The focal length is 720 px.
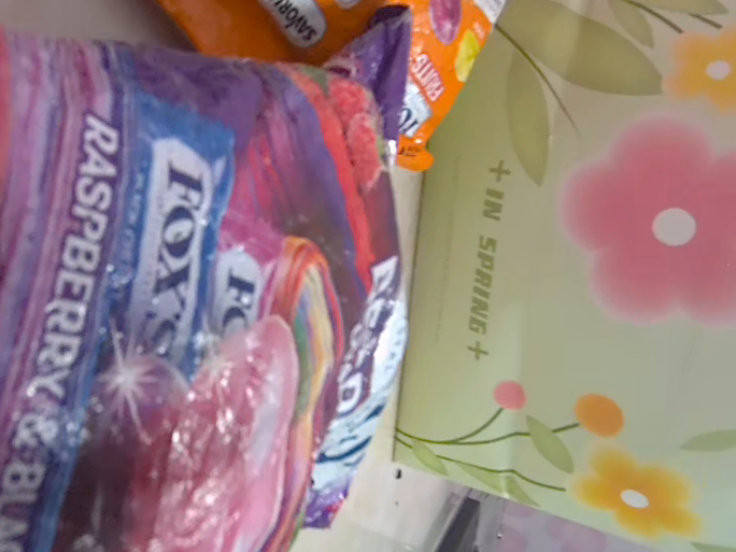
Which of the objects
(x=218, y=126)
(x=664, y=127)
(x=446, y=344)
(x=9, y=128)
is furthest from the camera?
(x=446, y=344)

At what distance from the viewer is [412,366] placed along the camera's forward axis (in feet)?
1.149

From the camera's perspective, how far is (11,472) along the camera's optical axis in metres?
0.070

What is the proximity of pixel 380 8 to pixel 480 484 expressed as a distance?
0.767ft

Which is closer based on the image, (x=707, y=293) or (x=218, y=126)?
(x=218, y=126)

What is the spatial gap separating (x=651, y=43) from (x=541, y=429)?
0.143 metres

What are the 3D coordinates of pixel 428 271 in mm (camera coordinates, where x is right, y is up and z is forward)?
(22, 2, 337)

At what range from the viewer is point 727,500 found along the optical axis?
0.303 metres

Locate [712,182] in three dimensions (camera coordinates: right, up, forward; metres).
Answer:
(0.107, 0.030, 0.278)

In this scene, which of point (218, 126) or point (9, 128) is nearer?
point (9, 128)

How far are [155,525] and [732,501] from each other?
0.266 meters

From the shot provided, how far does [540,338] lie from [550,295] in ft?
0.056

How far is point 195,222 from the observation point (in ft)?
0.272

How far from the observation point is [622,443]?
31.2 cm

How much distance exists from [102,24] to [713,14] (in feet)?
0.761

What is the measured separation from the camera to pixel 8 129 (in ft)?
0.215

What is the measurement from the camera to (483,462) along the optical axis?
1.141ft

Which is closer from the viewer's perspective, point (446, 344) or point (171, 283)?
point (171, 283)

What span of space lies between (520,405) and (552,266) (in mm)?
58

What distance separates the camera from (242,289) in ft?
0.297

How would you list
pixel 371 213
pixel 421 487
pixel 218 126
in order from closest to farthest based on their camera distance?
pixel 218 126 < pixel 371 213 < pixel 421 487

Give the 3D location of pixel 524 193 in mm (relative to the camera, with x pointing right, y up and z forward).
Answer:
(55, 30, 304)

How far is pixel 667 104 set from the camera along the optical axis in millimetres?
283
